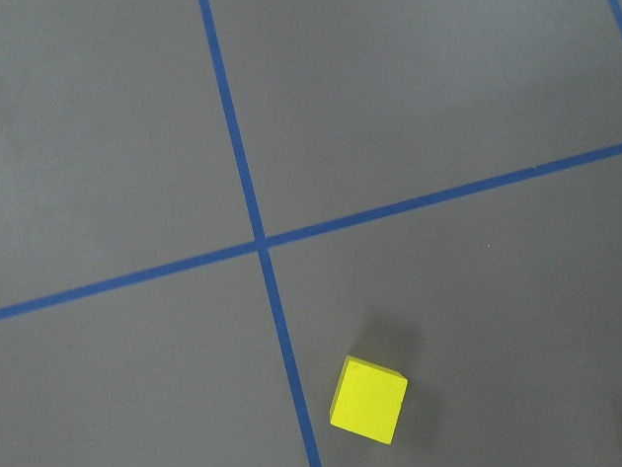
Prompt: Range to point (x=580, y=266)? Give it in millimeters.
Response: 421 millimeters.

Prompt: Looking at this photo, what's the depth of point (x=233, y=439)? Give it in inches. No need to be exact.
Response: 16 inches.

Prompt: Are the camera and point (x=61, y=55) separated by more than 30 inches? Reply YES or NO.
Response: NO.

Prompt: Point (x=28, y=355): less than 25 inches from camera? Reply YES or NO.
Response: YES.

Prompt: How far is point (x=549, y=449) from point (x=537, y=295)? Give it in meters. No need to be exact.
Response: 0.13 meters.

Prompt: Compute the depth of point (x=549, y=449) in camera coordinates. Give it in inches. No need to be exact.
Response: 16 inches.

